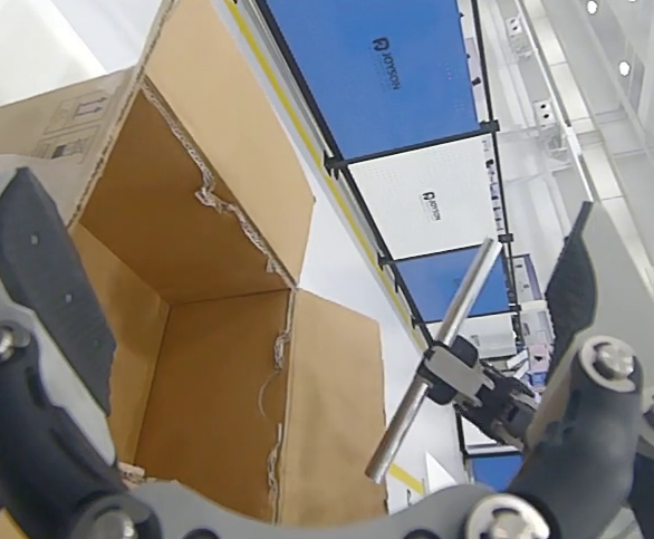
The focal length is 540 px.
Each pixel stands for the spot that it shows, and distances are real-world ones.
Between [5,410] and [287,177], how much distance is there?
49.9cm

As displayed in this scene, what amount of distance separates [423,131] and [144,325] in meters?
3.093

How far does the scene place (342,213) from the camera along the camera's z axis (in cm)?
388.6

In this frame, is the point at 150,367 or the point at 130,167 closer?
the point at 130,167

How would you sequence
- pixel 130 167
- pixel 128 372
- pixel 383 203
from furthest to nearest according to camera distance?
1. pixel 383 203
2. pixel 128 372
3. pixel 130 167

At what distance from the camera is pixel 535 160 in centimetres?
614.8

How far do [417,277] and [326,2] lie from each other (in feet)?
9.374

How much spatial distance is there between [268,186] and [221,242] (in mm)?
71

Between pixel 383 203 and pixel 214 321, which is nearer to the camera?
pixel 214 321

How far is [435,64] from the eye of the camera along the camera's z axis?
2.916 m

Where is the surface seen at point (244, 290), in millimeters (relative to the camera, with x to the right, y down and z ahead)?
(-87, 22, 577)

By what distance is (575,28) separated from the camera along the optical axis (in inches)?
260.03

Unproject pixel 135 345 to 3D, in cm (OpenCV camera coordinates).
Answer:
(-19.5, 7.7, 55.5)

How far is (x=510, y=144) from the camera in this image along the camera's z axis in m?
6.163

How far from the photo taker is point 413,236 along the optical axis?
4403 millimetres

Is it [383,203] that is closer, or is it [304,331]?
[304,331]

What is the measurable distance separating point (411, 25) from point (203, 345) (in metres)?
2.563

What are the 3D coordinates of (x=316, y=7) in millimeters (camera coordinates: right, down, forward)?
(-50, -1341, 2562)

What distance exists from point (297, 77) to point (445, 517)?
3.139 meters

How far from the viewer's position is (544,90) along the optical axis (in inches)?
245.36

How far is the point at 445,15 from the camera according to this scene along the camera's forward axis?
262.5 centimetres

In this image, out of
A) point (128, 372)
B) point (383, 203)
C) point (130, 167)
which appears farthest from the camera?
point (383, 203)

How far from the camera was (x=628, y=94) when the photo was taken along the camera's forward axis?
639.2cm
